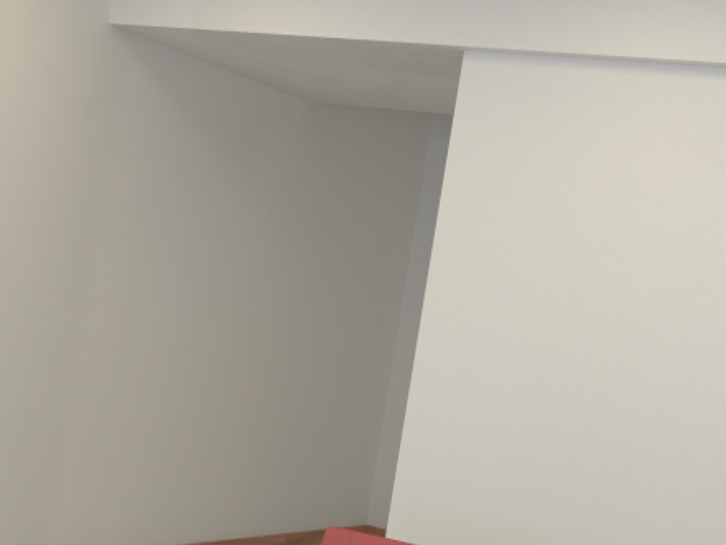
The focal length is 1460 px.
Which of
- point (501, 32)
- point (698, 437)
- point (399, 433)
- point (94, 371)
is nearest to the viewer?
point (698, 437)

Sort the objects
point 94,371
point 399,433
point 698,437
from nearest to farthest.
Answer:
point 698,437 → point 94,371 → point 399,433

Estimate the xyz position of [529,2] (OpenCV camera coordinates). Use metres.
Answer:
(0.71, -1.15, 6.14)

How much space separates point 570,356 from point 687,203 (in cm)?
79

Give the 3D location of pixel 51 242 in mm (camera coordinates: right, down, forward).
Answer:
(-1494, -144, 7105)

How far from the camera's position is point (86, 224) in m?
7.30

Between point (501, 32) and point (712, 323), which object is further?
point (501, 32)

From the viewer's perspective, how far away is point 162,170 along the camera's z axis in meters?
7.76

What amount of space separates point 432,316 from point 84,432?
85.5 inches

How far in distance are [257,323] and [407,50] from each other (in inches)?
104

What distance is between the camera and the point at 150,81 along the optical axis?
24.9ft

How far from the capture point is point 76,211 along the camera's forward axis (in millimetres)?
7226

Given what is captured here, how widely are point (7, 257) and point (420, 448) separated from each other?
2.15 metres

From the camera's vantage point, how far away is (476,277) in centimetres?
622

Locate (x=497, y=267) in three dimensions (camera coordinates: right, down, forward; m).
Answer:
(0.57, -0.02, 6.18)

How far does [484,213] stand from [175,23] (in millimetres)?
1884

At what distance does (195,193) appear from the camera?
8030 mm

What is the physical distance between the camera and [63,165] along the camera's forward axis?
23.3ft

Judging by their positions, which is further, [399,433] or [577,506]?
[399,433]

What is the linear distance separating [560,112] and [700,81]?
0.61m

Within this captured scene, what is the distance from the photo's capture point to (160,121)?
7.69 meters

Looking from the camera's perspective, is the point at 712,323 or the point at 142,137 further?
the point at 142,137

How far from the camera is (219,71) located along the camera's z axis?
808cm
